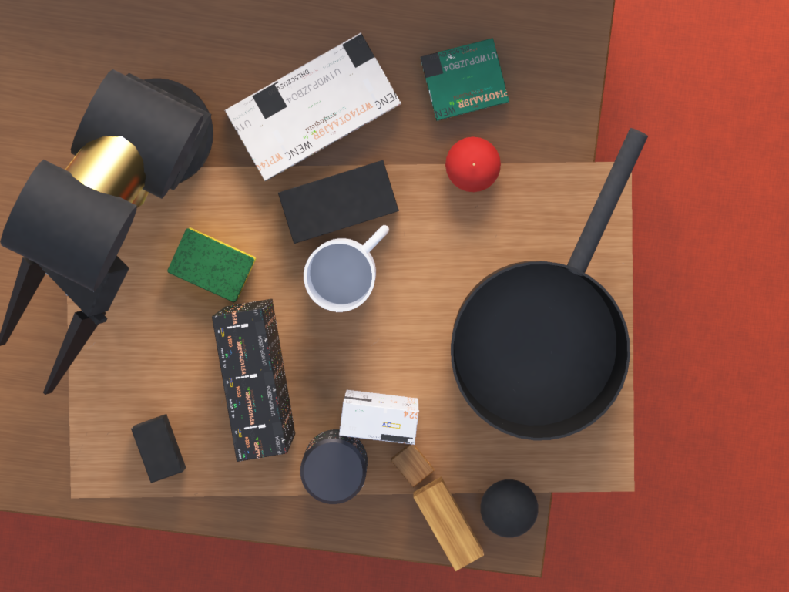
The distance between the lens and the block at column 412, row 464 is 2.9 m.
When pixel column 407, row 1 and pixel column 283, row 557 are compared by distance to the camera, the closer is pixel column 407, row 1.
Measured point to point, pixel column 283, row 557 and the can at column 334, row 467 are 0.8 m apart.
In camera coordinates, pixel column 679, row 582 has a depth of 3.6 m.
